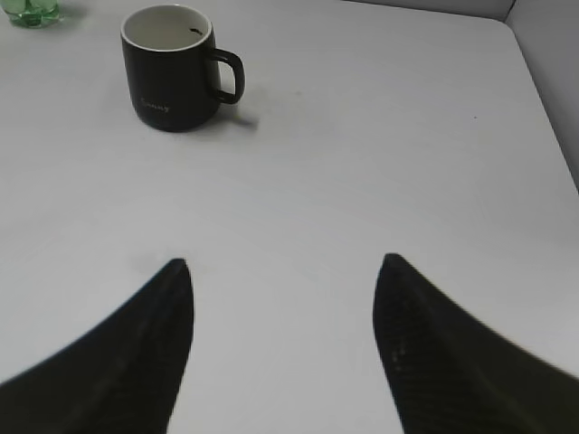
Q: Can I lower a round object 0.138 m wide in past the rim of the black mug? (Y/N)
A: N
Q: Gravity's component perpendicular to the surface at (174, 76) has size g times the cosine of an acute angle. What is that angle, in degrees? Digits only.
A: 86
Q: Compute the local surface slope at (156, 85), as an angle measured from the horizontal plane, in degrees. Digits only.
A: 87
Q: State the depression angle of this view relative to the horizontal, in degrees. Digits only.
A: 54
